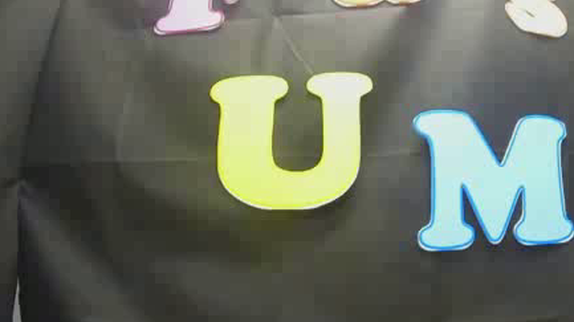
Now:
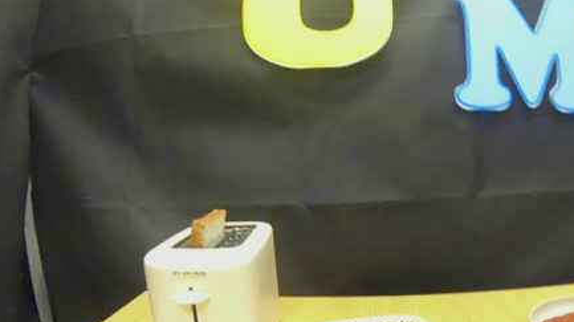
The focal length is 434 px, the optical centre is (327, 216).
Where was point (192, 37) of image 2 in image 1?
[170, 169]
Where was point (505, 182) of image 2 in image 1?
[464, 315]
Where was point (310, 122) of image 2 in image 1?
[278, 259]
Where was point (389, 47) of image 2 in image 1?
[356, 185]
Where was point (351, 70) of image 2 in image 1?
[319, 211]
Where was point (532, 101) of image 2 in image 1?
[494, 237]
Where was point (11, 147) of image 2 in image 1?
[0, 254]
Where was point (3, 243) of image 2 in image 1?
out of view
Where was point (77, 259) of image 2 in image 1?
out of view
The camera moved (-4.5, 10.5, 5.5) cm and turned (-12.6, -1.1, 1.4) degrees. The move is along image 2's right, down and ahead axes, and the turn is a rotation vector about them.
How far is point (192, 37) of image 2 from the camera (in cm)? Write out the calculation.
In image 1: (170, 169)
Lens distortion: too large to triangulate
Depth by eye ≈ 71.8 cm
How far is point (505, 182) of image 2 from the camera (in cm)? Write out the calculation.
In image 1: (464, 315)
Lens distortion: too large to triangulate
Depth by eye ≈ 73.2 cm
